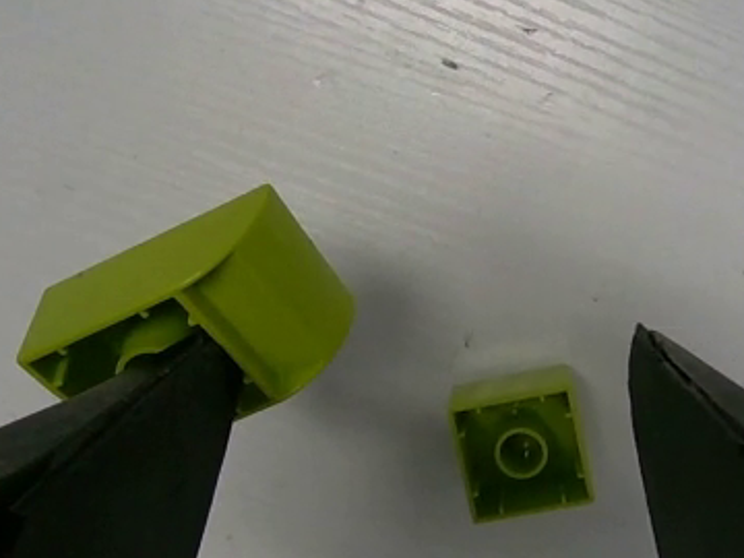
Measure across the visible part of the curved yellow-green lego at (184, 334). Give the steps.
Actual span ≈ 5.1 cm
Endpoints: (57, 395), (329, 265)
Apparent span = √((329 - 57)² + (395 - 265)²) = 301 px
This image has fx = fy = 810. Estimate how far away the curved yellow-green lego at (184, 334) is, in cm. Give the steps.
Distance from the camera = focal length × actual span / apparent span = 810 × 5.1 / 301 = 13.7 cm
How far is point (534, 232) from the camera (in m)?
0.217
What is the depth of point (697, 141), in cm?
21.1
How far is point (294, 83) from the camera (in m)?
0.215
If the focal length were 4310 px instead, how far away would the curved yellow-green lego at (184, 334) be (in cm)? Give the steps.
Distance from the camera = focal length × actual span / apparent span = 4310 × 5.1 / 301 = 73.0 cm
